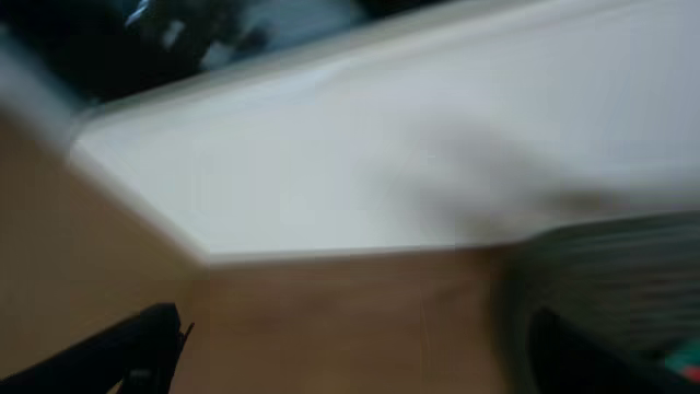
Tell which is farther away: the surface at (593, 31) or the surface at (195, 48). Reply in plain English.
From the camera's viewpoint, the farther of the surface at (593, 31) and the surface at (195, 48) is the surface at (195, 48).
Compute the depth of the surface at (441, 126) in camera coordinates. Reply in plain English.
The surface at (441, 126) lies at roughly 41.7 cm from the camera.
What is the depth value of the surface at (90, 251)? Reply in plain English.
Along the camera's viewing axis, the surface at (90, 251) is 57.2 cm out.
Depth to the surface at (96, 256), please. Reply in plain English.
The photo places the surface at (96, 256) at a depth of 58.2 cm.
